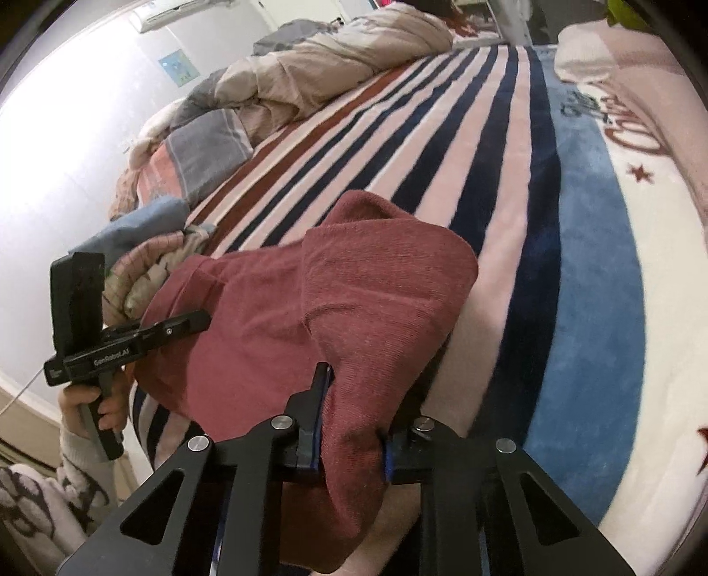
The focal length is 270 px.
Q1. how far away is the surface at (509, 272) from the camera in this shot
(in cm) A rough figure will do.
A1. 15

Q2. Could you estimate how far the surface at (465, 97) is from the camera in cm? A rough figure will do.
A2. 34

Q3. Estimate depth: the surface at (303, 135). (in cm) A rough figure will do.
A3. 52

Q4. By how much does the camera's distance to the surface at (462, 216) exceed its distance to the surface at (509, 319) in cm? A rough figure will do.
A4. 6

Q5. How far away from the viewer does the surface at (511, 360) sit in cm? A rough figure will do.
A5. 13

